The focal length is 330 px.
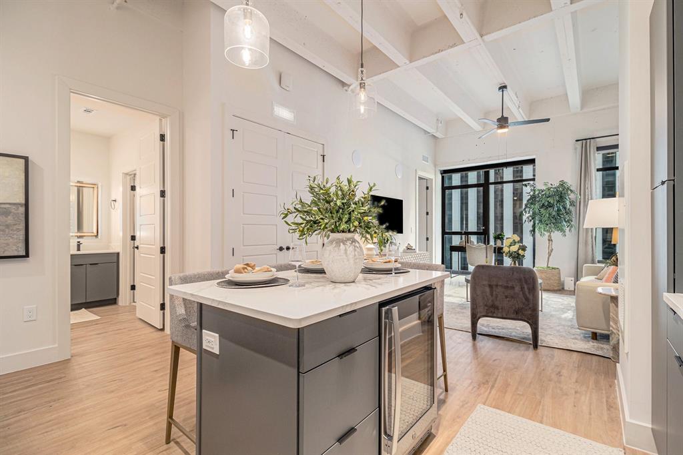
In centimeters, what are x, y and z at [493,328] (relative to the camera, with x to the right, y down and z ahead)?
(177, 119, 387)

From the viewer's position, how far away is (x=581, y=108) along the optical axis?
618 cm

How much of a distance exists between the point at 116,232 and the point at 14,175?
3376mm

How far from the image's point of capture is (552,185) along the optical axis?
6469mm

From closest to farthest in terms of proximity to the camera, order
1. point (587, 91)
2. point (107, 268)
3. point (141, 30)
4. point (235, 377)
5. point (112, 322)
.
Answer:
1. point (235, 377)
2. point (141, 30)
3. point (112, 322)
4. point (107, 268)
5. point (587, 91)

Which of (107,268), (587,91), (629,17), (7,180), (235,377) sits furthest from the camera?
(587,91)

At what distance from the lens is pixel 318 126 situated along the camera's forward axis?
180 inches

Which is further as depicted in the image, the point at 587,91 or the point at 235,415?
the point at 587,91

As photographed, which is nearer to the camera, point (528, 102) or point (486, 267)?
point (486, 267)

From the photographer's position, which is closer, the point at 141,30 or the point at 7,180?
the point at 7,180

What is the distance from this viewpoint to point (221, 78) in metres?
3.40

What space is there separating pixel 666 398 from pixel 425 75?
178 inches

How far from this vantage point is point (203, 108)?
134 inches

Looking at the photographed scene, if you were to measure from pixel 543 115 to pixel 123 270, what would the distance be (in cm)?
812

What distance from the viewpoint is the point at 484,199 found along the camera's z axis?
7785mm

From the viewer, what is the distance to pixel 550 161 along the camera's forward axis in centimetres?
659

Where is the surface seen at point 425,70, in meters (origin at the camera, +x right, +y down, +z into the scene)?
(1.22, -2.26, 4.78)

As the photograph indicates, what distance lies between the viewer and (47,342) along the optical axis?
2.87 m

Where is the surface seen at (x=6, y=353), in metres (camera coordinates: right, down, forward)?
(-2.71, 1.02, 2.67)

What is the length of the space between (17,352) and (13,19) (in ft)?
8.91

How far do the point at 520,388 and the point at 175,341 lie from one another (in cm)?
238

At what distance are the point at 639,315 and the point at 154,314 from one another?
14.3 feet

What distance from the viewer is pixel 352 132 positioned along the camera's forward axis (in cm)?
525
